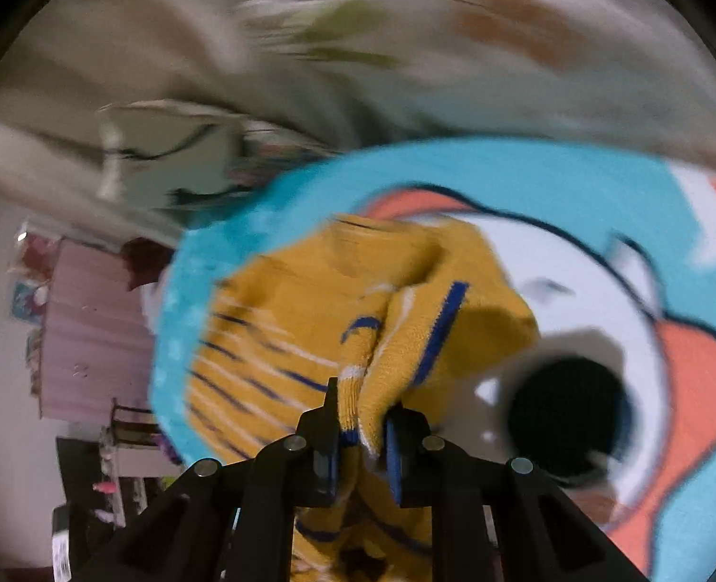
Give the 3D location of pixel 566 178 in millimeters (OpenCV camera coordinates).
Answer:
(157, -88, 169)

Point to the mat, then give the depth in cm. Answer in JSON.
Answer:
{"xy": [506, 173], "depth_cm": 20.0}

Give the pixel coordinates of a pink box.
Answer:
[93,329]

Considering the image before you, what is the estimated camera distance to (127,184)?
304 mm

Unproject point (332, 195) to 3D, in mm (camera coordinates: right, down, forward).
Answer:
(-28, -106, 311)

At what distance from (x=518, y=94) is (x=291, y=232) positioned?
27.8 centimetres

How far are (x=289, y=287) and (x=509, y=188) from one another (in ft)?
0.708

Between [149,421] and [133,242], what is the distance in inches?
47.81

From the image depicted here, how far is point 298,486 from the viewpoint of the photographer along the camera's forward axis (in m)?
0.062

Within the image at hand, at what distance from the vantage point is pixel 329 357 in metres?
0.220

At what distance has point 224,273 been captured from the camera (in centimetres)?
41.5

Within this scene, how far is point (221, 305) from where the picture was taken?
0.309m

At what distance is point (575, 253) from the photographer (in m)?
0.157

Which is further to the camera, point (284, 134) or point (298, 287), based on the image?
point (284, 134)

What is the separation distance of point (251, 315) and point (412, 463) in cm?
26.0

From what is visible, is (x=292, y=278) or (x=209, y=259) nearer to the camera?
(x=292, y=278)

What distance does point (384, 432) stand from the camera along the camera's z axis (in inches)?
3.37

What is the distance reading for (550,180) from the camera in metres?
0.177

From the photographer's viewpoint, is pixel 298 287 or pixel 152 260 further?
pixel 152 260

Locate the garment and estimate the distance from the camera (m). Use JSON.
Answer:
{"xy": [292, 325], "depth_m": 0.257}
